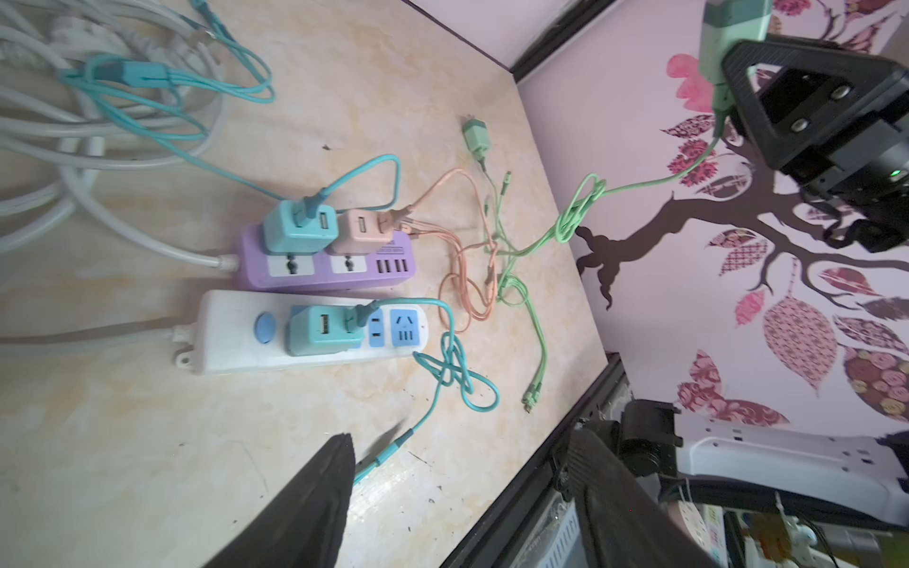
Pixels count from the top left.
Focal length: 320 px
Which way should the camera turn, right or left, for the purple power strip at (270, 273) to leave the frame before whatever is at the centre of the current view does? Right.
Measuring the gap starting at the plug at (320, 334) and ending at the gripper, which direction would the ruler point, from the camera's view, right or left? Right.
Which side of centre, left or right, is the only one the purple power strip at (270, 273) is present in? Left.
